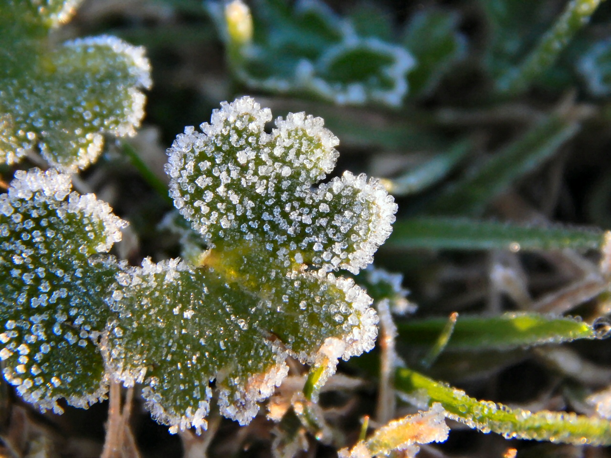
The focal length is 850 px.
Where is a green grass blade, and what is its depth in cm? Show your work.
Location: (487, 236)
Edge pixels: (392, 234), (602, 238)
Apparent size = √((602 − 392)² + (238 − 234)²) = 210 px
Real size ≈ 1.7 cm
Depth = focal length × real size ÷ apparent size = 850 × 1.7 ÷ 210 = 6.9 cm
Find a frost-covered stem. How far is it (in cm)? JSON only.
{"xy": [386, 364], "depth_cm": 6.0}
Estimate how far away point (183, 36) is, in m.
0.081
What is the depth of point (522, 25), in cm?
7.9
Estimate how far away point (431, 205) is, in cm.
7.4
